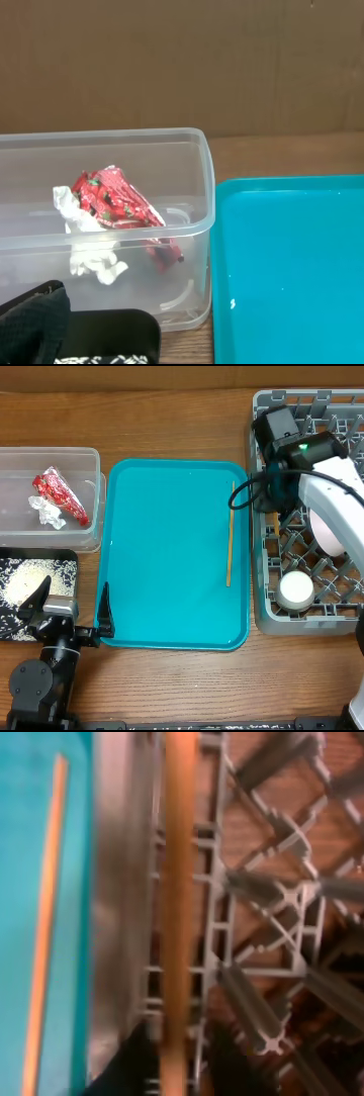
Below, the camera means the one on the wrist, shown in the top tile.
Input: to reach the wrapper located at (110, 202) do the jaws go right? Reply YES or NO.
Output: NO.
Input: how far in front of the tool tip is the wrapper located at (110, 202), along the approach
Tell me briefly.
Output: 0.20 m.
